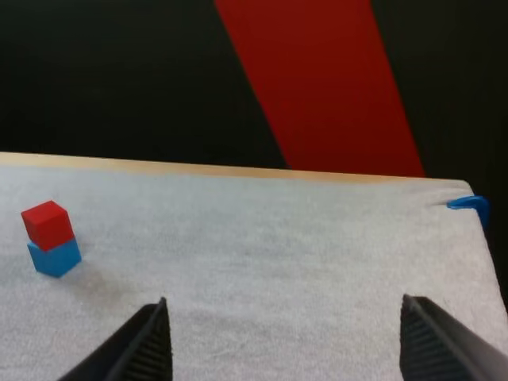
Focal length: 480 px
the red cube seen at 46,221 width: 1.9 inches
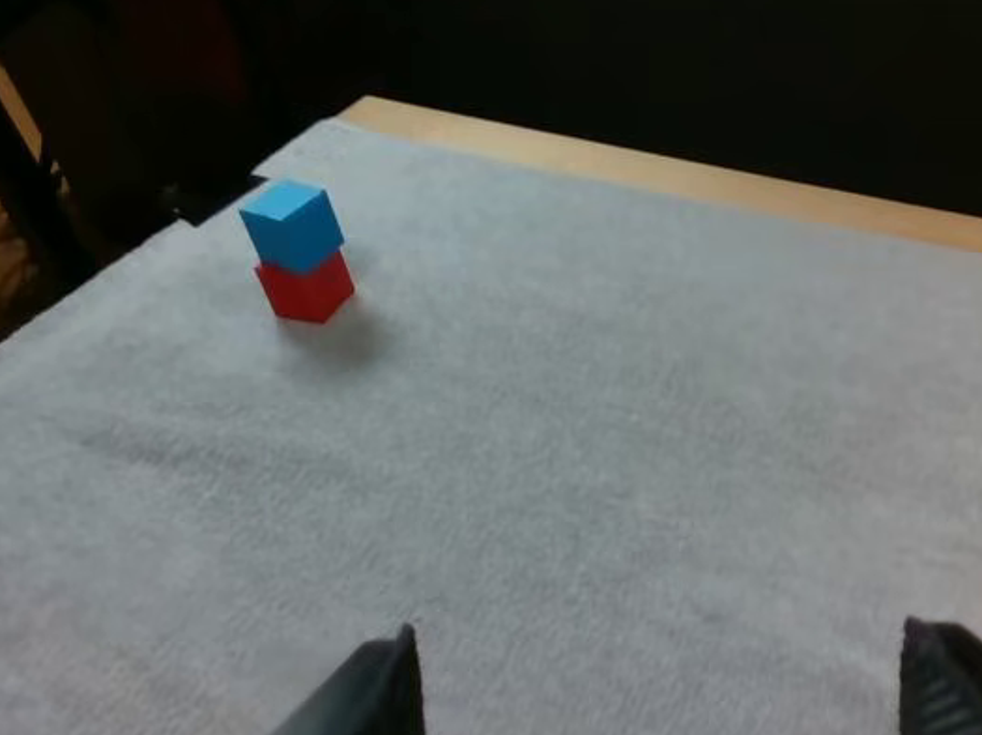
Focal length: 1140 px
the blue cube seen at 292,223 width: 2.1 inches
